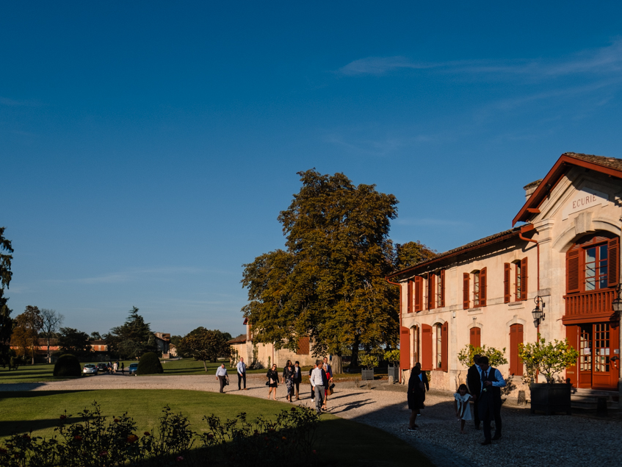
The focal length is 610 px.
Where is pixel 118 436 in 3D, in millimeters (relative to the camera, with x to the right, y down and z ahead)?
(-2784, 2933, 8728)

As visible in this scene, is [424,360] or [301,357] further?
[301,357]

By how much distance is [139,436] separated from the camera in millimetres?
13387

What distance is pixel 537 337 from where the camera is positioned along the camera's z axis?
21.1 m

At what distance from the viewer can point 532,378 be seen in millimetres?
20544

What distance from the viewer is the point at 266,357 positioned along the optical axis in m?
64.8

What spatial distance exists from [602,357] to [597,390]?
1.03 meters

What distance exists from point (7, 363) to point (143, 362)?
11.3 meters

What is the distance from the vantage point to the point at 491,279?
24.9 metres

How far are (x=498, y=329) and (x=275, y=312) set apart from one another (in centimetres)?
1977

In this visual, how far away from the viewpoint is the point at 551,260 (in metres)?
20.7

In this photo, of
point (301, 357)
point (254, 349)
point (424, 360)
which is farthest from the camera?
point (254, 349)

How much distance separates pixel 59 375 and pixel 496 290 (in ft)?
131

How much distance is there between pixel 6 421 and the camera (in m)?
17.6

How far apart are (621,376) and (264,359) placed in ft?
172

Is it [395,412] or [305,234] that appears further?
[305,234]

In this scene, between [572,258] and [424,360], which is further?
[424,360]

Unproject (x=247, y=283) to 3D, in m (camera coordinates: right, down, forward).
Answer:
(-5.16, 4.04, 48.87)

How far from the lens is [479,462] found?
1085 centimetres

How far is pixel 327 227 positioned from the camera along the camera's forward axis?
41834 mm

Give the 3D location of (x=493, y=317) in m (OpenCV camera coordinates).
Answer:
(7.30, 3.34, 24.31)

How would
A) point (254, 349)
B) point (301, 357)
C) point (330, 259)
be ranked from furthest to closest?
point (254, 349) → point (301, 357) → point (330, 259)

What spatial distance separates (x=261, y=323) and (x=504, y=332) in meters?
21.4
